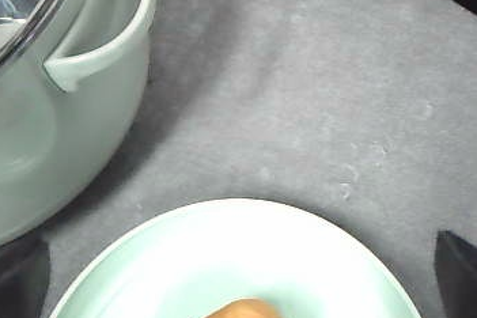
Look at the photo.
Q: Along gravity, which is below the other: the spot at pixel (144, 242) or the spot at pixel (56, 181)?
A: spot at pixel (144, 242)
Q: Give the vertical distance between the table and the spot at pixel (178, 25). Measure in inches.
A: 0
